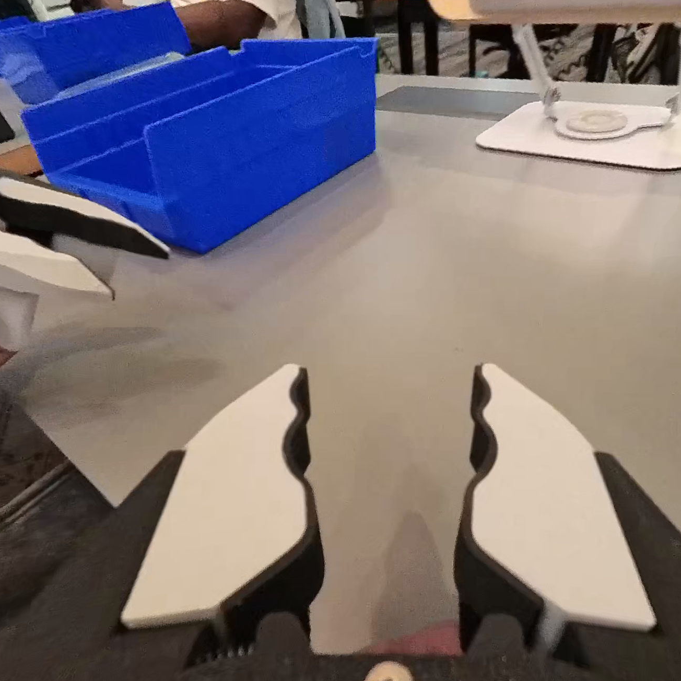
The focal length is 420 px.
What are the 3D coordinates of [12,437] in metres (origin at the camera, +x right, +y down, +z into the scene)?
(-0.444, 0.144, 0.634)

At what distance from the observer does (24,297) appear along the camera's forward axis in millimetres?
230

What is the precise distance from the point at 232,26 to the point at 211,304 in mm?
1098

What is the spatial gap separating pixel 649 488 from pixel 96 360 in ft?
1.128

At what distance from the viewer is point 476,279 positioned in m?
0.304

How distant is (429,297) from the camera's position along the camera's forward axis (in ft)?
0.980

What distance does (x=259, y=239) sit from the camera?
0.419m

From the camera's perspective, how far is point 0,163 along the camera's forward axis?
688 mm

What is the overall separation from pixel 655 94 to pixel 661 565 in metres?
0.681

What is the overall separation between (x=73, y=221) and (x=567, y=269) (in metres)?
0.316

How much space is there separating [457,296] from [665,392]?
0.141m

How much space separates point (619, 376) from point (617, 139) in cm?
35.3

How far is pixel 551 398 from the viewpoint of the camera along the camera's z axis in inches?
8.22

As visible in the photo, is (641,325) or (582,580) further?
(641,325)

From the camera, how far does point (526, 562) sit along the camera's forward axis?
0.196 ft

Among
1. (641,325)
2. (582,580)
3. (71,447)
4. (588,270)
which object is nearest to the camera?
(582,580)

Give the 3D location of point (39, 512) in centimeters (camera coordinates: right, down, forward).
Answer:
(-20.8, 12.5, 31.2)

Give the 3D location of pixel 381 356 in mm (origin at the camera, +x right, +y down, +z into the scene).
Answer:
(28, 13, 262)

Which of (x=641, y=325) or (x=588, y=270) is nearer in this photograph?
(x=641, y=325)

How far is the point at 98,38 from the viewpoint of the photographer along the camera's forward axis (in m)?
0.887

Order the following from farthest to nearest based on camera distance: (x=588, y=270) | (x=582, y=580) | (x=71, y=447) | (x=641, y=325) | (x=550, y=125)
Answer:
(x=550, y=125) > (x=588, y=270) > (x=71, y=447) > (x=641, y=325) > (x=582, y=580)

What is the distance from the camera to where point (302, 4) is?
1.393 m
